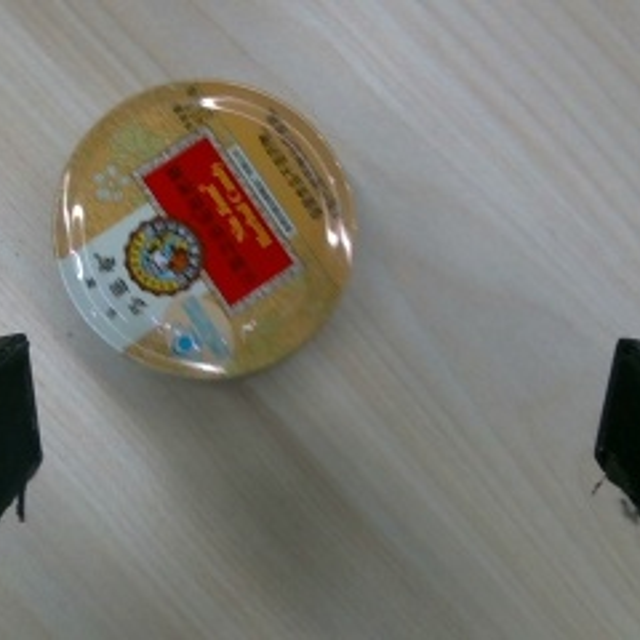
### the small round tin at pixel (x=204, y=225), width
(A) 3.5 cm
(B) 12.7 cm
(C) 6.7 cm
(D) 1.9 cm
C

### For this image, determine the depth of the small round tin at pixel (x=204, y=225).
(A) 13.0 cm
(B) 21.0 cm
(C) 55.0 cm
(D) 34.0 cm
A

